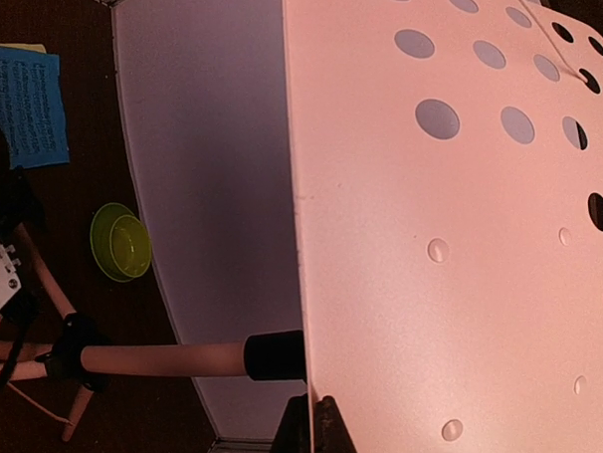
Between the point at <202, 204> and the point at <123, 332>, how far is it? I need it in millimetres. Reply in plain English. Estimated: 301 millimetres.
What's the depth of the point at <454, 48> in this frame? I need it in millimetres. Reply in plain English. The point at <454, 48> sits about 128 millimetres away.
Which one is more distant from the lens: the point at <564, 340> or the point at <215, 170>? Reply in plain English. The point at <215, 170> is more distant.
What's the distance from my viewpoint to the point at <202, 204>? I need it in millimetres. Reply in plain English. Approximately 675 millimetres.
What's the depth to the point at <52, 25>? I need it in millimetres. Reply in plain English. 441 millimetres or so.
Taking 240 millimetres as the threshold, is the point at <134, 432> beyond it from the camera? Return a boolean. True
